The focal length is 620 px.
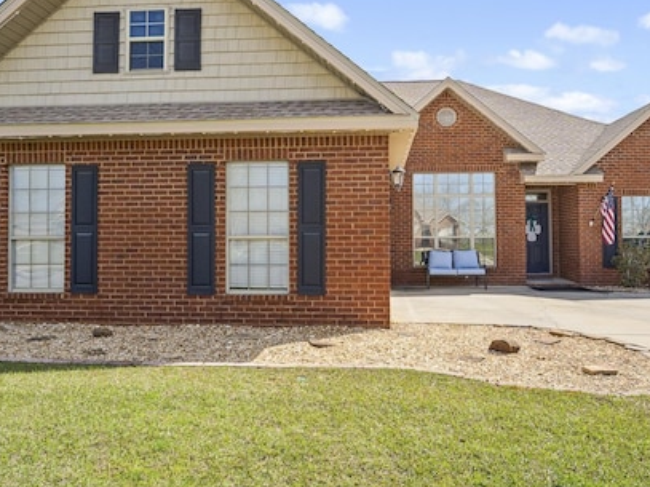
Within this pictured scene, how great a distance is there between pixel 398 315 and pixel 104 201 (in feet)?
17.8

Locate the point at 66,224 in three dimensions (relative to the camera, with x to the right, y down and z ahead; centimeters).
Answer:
(-418, -32, 1002)

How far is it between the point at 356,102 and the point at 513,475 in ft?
21.6

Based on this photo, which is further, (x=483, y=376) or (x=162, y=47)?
(x=162, y=47)

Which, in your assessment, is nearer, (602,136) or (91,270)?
(91,270)

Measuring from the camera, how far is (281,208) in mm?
9752

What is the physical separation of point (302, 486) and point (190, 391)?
7.54ft

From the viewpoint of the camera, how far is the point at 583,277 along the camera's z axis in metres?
17.0

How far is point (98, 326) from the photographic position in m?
9.85

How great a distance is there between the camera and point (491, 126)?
16613 millimetres

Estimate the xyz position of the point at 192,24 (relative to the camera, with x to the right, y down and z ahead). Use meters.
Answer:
(-2.17, -3.59, 9.94)

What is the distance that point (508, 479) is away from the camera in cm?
408

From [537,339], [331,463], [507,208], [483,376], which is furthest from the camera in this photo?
[507,208]

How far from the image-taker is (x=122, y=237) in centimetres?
989

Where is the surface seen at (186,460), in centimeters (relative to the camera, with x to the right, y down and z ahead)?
(-96, 149, 437)

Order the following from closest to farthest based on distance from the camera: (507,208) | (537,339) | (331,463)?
(331,463) < (537,339) < (507,208)

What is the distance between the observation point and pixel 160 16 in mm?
10038

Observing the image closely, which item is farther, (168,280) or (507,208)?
(507,208)

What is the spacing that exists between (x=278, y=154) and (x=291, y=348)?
3.16m

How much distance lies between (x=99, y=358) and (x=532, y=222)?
48.4ft

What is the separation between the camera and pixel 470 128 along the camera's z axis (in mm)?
16664

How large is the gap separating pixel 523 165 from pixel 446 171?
2198mm

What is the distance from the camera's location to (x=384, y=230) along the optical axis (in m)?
9.48
